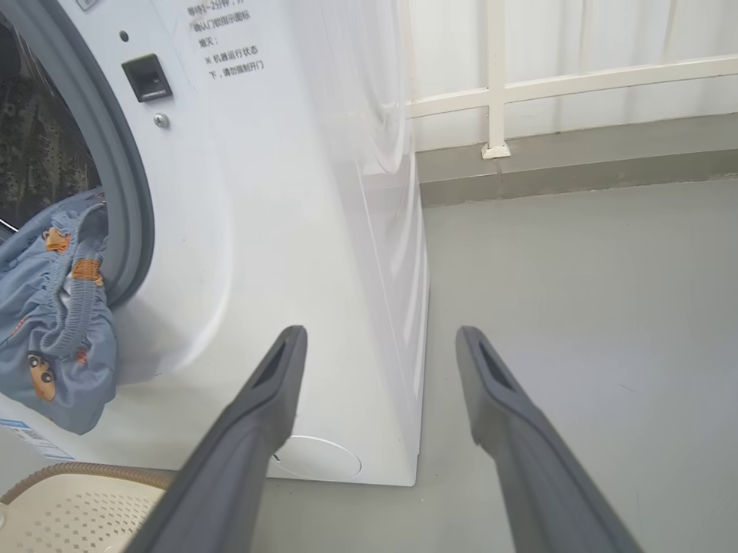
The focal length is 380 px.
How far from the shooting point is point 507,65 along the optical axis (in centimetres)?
80.6

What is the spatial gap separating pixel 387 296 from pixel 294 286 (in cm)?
8.0

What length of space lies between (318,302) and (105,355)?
184 millimetres

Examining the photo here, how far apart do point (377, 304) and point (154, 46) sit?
19.2 centimetres

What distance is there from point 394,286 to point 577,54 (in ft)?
2.545

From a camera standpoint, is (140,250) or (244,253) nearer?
(244,253)

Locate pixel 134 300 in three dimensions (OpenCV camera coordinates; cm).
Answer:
(-19.1, 2.0, 30.5)

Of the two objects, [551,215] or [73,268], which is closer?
[73,268]

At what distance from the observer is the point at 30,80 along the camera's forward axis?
0.480m

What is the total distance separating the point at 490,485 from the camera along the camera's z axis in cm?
39.9

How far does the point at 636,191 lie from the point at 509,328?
49.3 cm

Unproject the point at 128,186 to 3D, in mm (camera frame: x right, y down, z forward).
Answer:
(-151, -57, 235)

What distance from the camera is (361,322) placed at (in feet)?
0.817

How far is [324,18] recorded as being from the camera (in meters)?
0.187

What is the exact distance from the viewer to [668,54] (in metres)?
0.751

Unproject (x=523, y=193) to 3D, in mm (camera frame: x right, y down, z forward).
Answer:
(354, -192, 865)

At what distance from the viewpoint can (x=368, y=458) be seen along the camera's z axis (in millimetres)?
364

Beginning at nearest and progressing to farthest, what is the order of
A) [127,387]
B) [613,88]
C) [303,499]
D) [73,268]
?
[73,268]
[127,387]
[303,499]
[613,88]

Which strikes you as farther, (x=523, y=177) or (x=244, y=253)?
(x=523, y=177)

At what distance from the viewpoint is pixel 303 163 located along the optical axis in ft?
0.620

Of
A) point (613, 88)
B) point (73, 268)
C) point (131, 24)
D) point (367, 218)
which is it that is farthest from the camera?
point (613, 88)

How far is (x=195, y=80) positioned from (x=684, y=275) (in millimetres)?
716

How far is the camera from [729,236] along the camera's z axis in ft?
2.071
